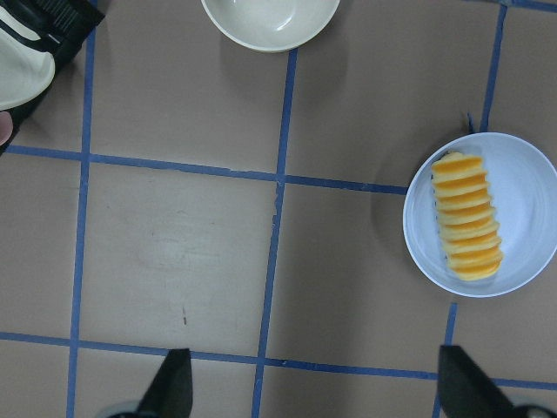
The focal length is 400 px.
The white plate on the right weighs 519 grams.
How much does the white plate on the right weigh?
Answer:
The white plate on the right weighs 519 grams.
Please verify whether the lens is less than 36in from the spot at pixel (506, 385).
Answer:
yes
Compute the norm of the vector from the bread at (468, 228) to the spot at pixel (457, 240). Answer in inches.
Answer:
About 0.8in.
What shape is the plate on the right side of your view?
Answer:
Round
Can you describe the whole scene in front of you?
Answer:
You are looking down at a grey-brown surface marked with a grid of blue lines. A white plate holding a yellow and cream ridged item is on the right, and another white dish is partly visible at the top. Something black and white is in the upper left corner beside what looks like a fingertip, and dark gripper tips show at the bottom edge.
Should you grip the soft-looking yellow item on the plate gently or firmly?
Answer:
Gently
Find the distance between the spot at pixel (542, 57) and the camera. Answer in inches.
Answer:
19.3in or so.
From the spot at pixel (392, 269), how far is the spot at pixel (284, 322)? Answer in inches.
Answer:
That's roughly 6.1in.
